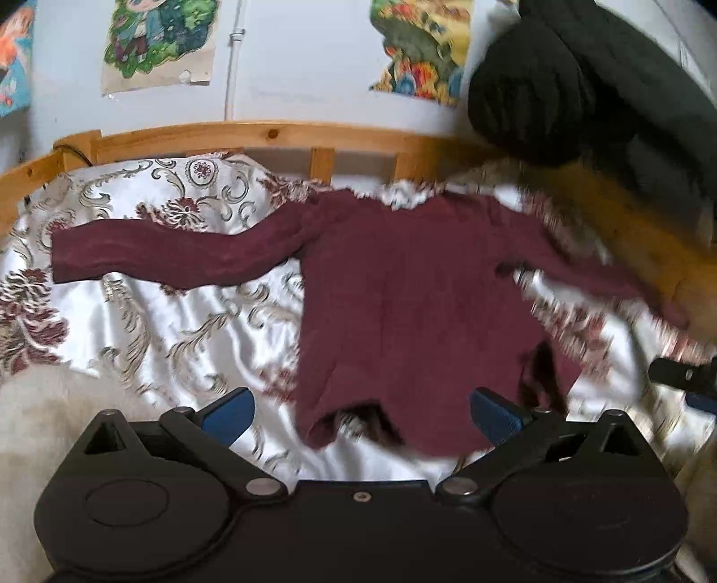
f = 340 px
**does the camera sit more than 1100 millimetres from the spot at pixel (357, 54)
Return a boolean.**
false

**From the spot at pixel (191, 397), how far is the spot at pixel (177, 202)?**
326 millimetres

**distance camera the spot at pixel (451, 298)**
460 millimetres

